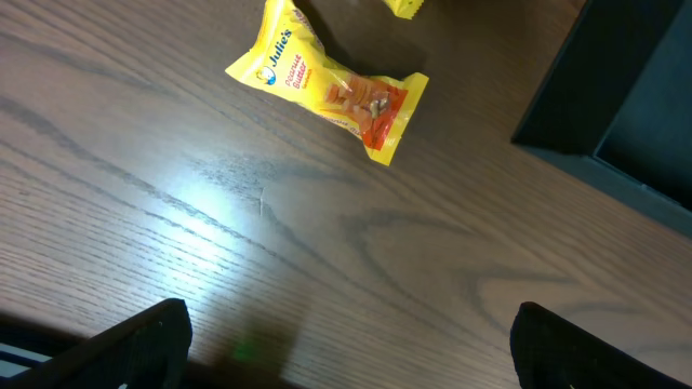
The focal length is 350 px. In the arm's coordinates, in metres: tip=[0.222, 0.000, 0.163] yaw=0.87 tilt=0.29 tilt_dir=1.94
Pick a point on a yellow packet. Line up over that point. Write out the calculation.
Yellow packet: pixel (287, 68)
Spot straight below the gripper: (313, 192)
Gap right in the image ~ -0.018 m
Gap up in the image ~ 0.084 m
Image right, in the arm's axes = (cos(yaw), sin(yaw)) = (cos(0.87), sin(0.87)) = (0.645, 0.764)
Image up, in the arm's axes = (-sin(yaw), cos(yaw)) = (-0.764, 0.645)
Move = gap right * image right + gap up * image up = -0.018 * (0.645, 0.764) + 0.084 * (-0.764, 0.645) = (-0.076, 0.040) m
Target = tip + move = (0.222, 0.000) + (-0.076, 0.040) = (0.146, 0.040) m
Distance to move = sqrt((-0.076)**2 + 0.040**2) = 0.086 m
Lined up already (within 0.02 m)? 0.086 >= 0.02, so no
